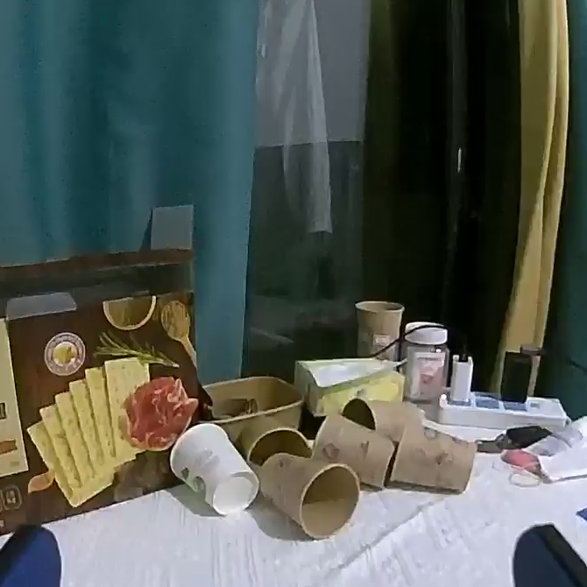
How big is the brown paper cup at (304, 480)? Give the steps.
Real size: about 9.9 cm
Opposite edges: (275, 454), (349, 519)
Size in pixels = sqrt((349 - 275)^2 + (519 - 454)^2) = 98 px
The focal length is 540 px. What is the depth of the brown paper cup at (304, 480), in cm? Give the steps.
Depth = focal length * real size / size in pixels = 540 * 9.9 / 98 = 54.6 cm
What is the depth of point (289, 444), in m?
0.58
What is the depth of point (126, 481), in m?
0.55
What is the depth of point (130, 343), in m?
0.52
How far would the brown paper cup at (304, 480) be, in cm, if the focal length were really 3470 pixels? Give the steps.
Depth = focal length * real size / size in pixels = 3470 * 9.9 / 98 = 350.5 cm
